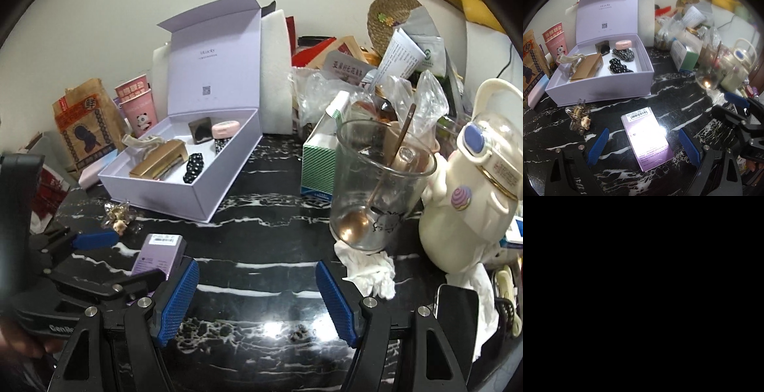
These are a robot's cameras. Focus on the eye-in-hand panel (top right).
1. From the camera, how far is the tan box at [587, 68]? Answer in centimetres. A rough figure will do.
It's about 16 centimetres away.
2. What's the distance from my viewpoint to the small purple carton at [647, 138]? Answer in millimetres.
Maybe 124 millimetres.
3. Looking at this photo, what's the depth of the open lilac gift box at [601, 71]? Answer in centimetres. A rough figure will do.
The open lilac gift box at [601, 71] sits about 21 centimetres away.
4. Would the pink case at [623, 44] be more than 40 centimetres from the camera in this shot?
nope
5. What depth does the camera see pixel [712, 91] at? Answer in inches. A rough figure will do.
8 inches or so.
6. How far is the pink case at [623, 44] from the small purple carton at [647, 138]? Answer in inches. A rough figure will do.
I'd say 9 inches.
